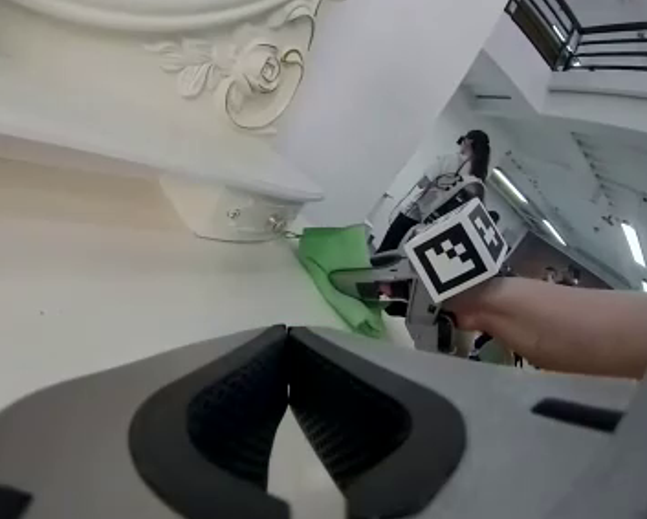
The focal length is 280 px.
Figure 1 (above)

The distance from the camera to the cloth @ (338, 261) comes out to 371 millimetres.
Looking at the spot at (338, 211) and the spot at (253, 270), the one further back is the spot at (338, 211).
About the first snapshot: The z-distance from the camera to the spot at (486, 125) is 3565 millimetres.
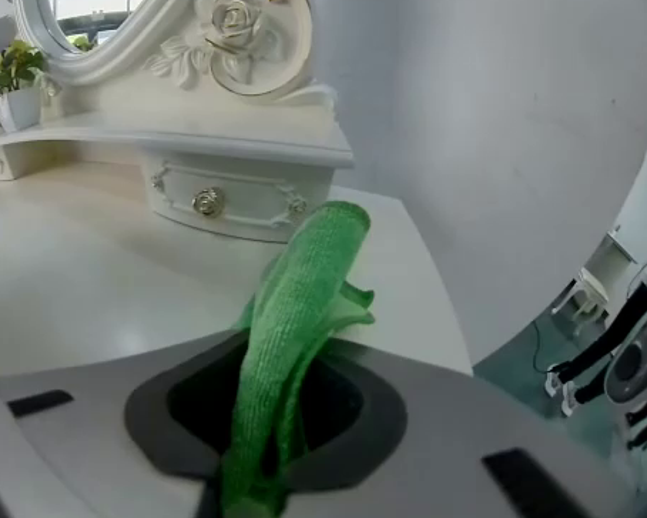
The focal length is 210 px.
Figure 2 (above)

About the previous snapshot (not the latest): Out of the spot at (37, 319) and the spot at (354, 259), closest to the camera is the spot at (37, 319).
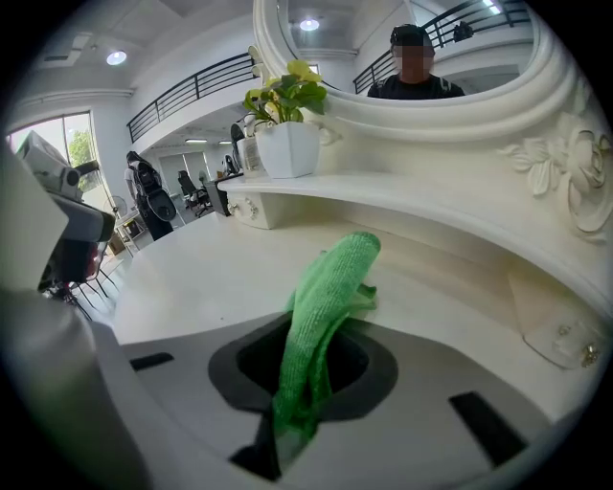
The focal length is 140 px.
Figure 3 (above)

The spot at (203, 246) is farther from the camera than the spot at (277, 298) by 105 millimetres.
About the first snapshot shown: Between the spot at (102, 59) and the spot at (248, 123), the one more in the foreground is the spot at (102, 59).
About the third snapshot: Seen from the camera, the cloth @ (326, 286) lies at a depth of 73 millimetres.
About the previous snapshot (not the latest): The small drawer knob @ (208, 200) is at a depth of 140 millimetres.
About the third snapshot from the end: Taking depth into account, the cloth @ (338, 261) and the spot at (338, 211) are 380 millimetres apart.
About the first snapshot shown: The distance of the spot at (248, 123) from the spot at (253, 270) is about 202 millimetres.
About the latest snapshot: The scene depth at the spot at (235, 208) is 278 millimetres.
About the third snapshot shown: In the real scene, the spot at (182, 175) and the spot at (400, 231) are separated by 3817 millimetres, point to point.
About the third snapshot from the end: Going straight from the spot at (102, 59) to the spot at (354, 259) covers 357 millimetres.
